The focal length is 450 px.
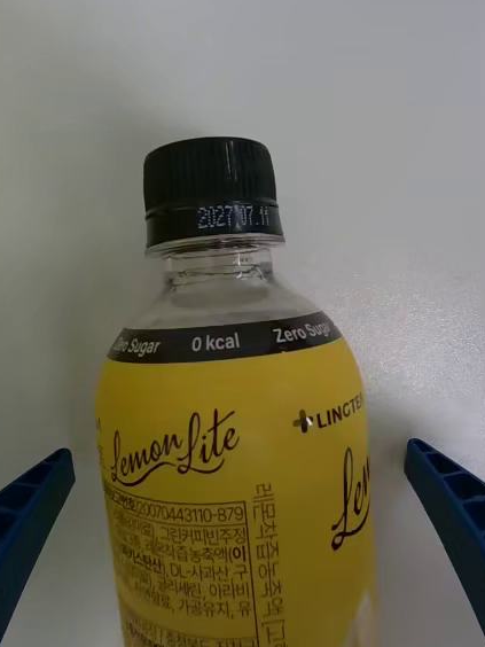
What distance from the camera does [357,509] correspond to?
91 mm

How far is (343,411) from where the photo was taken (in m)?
0.09

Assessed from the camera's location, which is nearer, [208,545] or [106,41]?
[208,545]

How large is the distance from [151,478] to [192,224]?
2.00 inches

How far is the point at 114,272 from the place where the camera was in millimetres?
141

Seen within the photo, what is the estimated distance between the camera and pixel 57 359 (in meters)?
0.14

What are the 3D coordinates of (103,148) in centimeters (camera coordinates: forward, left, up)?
(13.8, 4.3, 5.4)

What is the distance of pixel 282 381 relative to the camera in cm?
8.2

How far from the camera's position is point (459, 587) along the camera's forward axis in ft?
0.48

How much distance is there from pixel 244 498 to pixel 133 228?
9.2cm

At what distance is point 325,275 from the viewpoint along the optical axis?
13.9cm

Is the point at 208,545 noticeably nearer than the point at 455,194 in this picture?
Yes

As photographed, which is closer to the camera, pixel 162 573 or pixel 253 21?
pixel 162 573

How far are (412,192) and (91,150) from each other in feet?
0.32

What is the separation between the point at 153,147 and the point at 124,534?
108mm

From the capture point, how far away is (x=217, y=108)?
0.445 ft

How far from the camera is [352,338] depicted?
0.14 metres

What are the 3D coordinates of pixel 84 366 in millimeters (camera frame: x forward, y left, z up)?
(144, 51, -14)

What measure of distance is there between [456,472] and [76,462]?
0.380ft

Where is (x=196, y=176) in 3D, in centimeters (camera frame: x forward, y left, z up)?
(9.3, 0.9, 3.0)

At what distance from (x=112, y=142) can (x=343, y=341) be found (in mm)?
94
